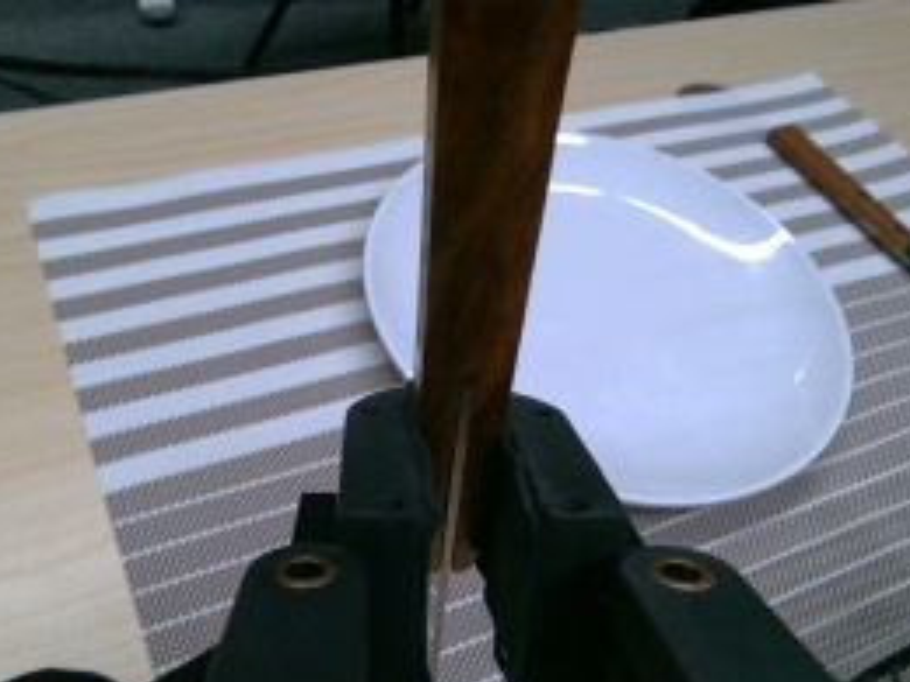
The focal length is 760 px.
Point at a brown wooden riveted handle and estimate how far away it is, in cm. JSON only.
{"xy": [789, 138], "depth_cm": 40.2}
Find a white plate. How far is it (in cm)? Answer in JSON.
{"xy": [684, 351], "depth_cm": 31.1}
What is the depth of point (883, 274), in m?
0.362
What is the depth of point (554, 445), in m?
0.090
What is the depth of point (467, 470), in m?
0.093
